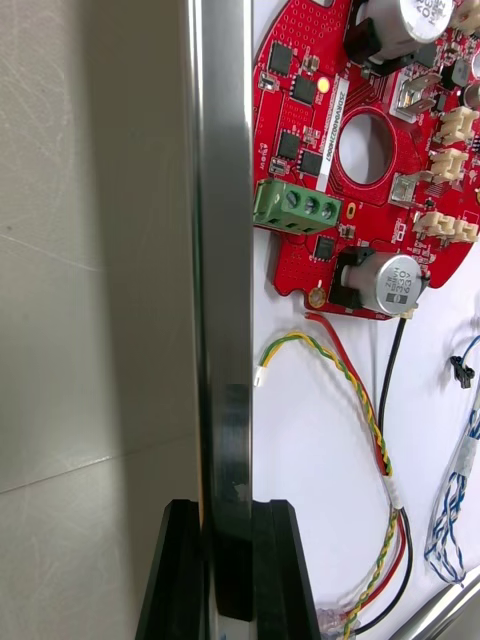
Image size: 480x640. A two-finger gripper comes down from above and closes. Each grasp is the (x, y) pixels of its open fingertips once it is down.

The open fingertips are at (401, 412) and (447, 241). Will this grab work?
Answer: No

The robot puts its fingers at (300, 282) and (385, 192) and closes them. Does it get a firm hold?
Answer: No

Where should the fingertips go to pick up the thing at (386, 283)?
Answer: [[344, 340], [391, 212]]

